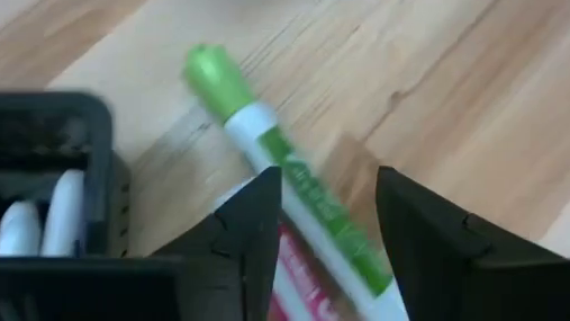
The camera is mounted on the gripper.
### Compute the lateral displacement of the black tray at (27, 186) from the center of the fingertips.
left by 10.5 centimetres

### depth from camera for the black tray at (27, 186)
approximately 12.6 centimetres

